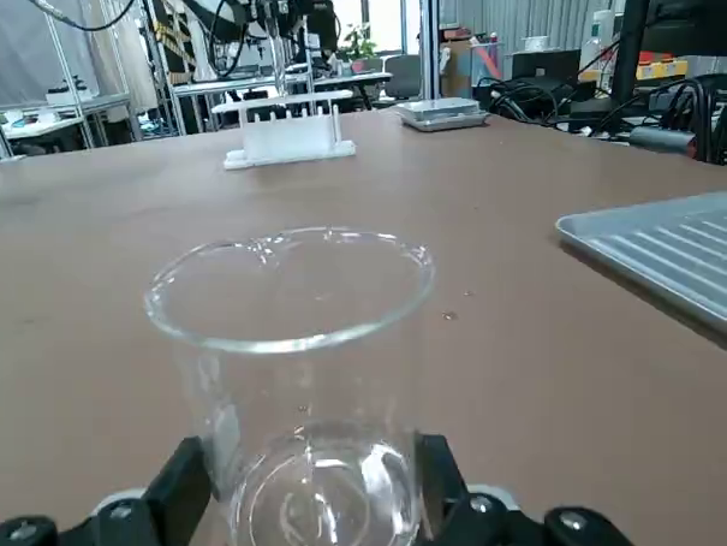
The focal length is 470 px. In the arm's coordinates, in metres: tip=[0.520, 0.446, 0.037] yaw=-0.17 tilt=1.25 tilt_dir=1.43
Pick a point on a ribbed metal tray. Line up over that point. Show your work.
Ribbed metal tray: pixel (663, 244)
Where the gripper would land: (318, 446)
Error right in the picture ≈ 0.242 m
Error up in the picture ≈ 0.203 m
Picture right, in the arm's axes = (cos(yaw), sin(yaw)) = (cos(-0.17), sin(-0.17)) = (0.986, -0.169)
Picture up, in the arm's axes = (-sin(yaw), cos(yaw)) = (0.169, 0.986)
Move = error right × picture right + error up × picture up = 0.242 × (0.986, -0.169) + 0.203 × (0.169, 0.986) = (0.273, 0.159) m
Target = tip + move = (0.520, 0.446) + (0.273, 0.159) = (0.793, 0.605) m
Distance to move = √(0.273² + 0.159²) = 0.316 m
Lined up before the move (within 0.02 m)? 0.316 ≥ 0.02, so no
